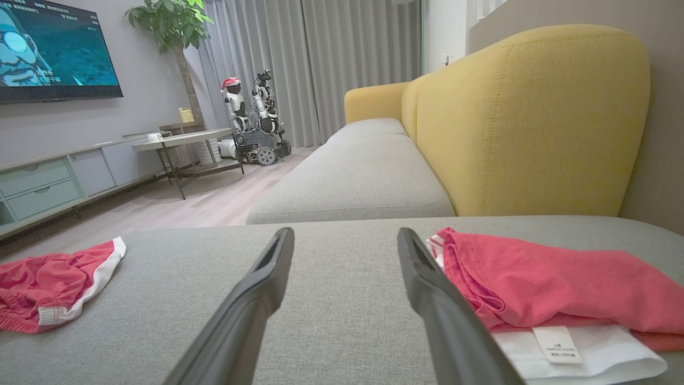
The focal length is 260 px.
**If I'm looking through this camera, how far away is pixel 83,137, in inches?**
Maybe 81.2in.

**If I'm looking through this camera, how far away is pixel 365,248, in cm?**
Its depth is about 38.2cm.

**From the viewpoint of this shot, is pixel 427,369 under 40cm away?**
yep

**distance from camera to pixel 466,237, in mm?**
Around 288mm.

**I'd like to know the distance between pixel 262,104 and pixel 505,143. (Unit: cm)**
Roughly 279.3cm in a straight line.

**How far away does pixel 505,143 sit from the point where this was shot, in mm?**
It's 514mm away.

